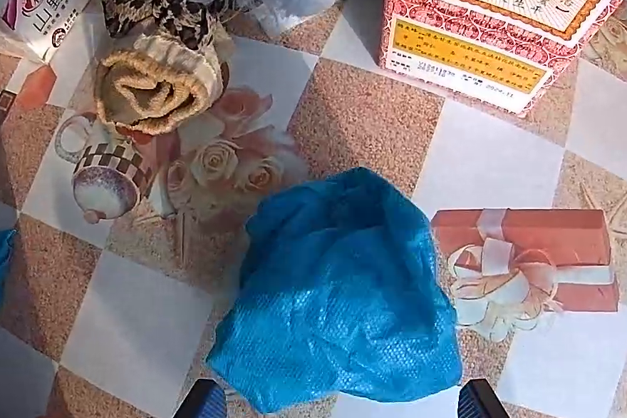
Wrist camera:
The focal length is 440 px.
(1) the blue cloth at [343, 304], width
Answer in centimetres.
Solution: 6.9 cm.
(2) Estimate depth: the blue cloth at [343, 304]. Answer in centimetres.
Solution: 14.3 cm.
